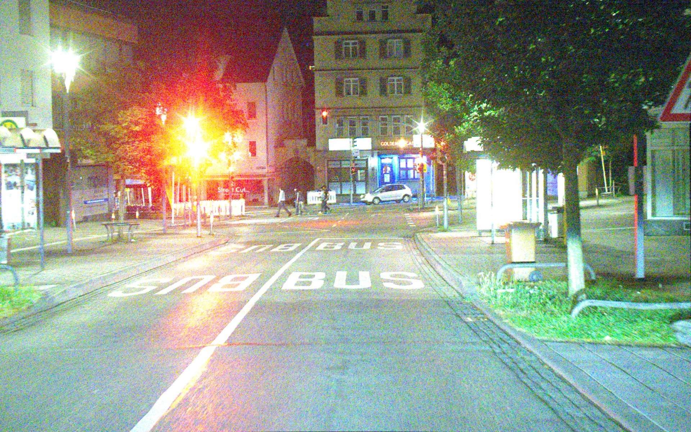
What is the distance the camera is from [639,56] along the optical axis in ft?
42.7

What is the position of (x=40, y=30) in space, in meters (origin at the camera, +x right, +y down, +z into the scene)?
(-12.53, -7.44, 50.98)

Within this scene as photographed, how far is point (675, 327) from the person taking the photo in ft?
40.2

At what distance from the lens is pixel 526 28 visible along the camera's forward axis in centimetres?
1322

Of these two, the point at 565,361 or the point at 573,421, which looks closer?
the point at 573,421

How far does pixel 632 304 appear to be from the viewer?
1499cm

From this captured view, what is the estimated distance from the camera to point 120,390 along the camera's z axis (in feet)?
32.5

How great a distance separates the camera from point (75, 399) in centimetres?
956

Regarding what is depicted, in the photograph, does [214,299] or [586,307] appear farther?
[214,299]

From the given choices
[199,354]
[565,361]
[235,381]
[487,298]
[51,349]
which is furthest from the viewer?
[487,298]

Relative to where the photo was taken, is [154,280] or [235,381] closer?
[235,381]

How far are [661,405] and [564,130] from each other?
7622 mm

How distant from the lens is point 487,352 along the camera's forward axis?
11.9 metres

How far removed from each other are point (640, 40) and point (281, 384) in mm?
6055

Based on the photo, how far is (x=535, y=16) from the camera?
13.2 meters

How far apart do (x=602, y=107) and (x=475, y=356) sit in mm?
4459

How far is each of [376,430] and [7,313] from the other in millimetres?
9087

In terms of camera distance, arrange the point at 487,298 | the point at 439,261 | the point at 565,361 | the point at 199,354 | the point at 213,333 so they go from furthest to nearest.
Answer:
the point at 439,261 → the point at 487,298 → the point at 213,333 → the point at 199,354 → the point at 565,361

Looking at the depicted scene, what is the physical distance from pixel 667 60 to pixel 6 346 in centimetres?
772

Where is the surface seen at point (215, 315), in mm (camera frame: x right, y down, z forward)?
(-1644, 1336, 15901)

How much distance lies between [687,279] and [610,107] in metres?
4.79

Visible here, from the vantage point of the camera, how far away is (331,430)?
26.2ft

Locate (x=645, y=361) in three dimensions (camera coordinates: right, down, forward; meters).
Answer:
(2.61, 1.29, 10.63)
